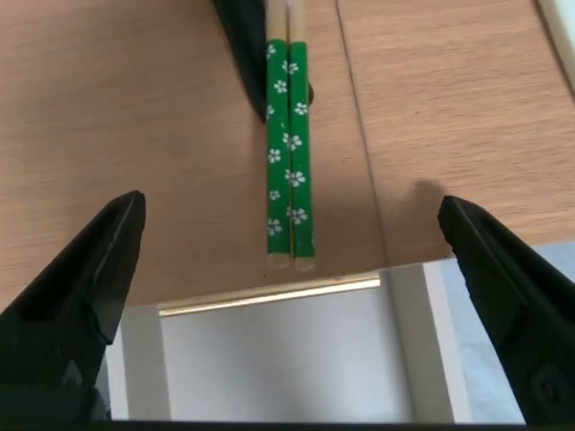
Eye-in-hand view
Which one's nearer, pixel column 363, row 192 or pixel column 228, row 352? Pixel column 363, row 192.
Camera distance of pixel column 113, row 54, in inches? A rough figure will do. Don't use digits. Seven inches.
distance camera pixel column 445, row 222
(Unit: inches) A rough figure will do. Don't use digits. Six inches.
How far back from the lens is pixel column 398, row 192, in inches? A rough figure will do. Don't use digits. Six inches.
